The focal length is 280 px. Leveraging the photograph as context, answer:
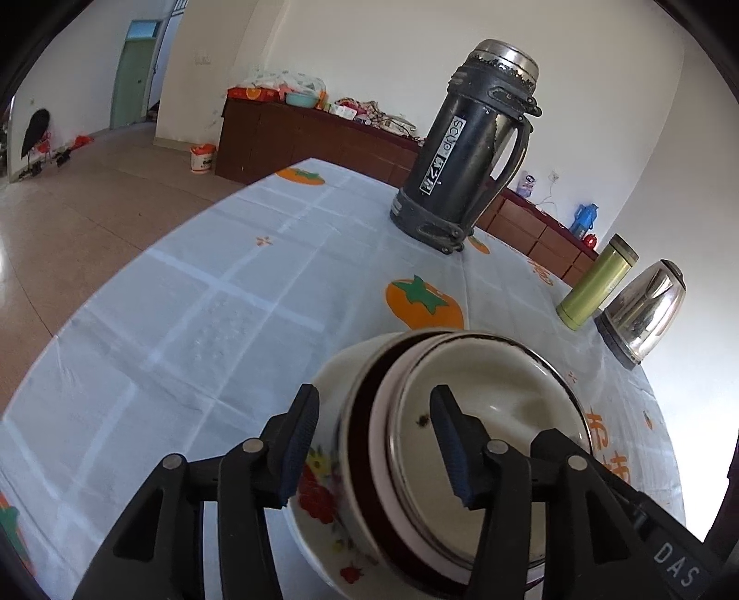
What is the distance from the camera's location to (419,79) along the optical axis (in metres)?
1.650

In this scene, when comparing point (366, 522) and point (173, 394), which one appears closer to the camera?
point (366, 522)

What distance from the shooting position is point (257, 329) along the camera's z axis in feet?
0.640

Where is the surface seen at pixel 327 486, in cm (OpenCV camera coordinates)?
(-2.0, 7.4, 10.8)

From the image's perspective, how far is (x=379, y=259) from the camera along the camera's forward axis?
0.322m

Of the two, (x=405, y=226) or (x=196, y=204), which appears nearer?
(x=405, y=226)

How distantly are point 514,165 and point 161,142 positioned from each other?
154.21 inches

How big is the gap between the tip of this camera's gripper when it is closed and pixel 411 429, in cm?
3.0

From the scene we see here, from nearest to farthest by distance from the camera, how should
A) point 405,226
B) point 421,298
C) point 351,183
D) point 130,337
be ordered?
point 130,337 → point 421,298 → point 405,226 → point 351,183

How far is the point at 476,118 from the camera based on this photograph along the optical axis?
0.276 meters

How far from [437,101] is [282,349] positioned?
2409mm

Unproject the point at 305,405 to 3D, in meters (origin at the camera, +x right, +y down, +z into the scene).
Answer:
(-0.024, 0.032, 0.097)

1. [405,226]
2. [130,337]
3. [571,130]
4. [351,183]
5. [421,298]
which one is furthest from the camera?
[571,130]

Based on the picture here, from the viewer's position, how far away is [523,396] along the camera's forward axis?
0.422 feet

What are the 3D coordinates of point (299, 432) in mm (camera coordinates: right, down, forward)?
(-24, 38, 86)

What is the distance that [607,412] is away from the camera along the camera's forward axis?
284mm

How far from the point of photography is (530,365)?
12.3cm

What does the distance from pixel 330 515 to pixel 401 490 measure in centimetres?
4.8

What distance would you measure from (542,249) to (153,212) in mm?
2933

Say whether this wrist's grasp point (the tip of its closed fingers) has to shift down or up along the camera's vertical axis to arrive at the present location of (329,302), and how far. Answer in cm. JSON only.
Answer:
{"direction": "up", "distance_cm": 4.8}

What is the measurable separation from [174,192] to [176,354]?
2.364 m

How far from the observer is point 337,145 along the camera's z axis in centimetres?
180.8

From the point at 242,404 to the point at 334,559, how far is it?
0.348ft

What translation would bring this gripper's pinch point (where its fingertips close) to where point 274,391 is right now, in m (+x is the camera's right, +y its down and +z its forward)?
(-0.061, 0.012, 0.037)

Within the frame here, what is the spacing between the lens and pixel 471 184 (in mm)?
337

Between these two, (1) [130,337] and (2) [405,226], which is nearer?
(1) [130,337]

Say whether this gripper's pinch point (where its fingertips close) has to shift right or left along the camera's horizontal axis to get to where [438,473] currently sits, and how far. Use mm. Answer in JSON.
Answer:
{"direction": "right", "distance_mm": 34}
